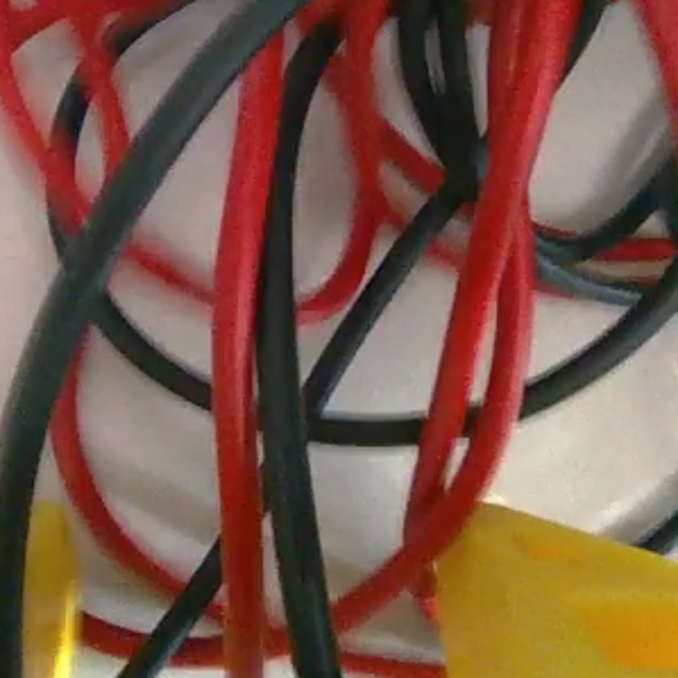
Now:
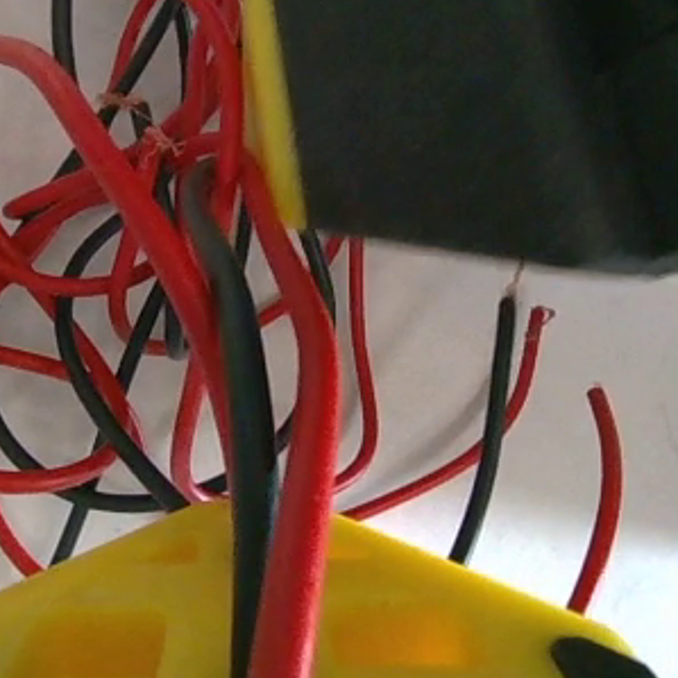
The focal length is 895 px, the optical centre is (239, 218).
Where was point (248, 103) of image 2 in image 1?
moved
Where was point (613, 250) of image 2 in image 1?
moved
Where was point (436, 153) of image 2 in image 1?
moved
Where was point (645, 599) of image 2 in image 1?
out of view
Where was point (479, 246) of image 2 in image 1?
moved
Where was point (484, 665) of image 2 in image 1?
on the gripper
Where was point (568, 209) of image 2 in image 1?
moved
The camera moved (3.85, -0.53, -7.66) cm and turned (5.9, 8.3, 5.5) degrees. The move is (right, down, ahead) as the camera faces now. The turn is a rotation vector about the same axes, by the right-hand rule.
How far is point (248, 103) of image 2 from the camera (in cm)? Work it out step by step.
In image 1: it moved, so can't triangulate
Depth by eye ≈ 11.3 cm
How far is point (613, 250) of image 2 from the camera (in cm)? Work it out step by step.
In image 1: it moved, so can't triangulate
Depth by eye ≈ 7.8 cm
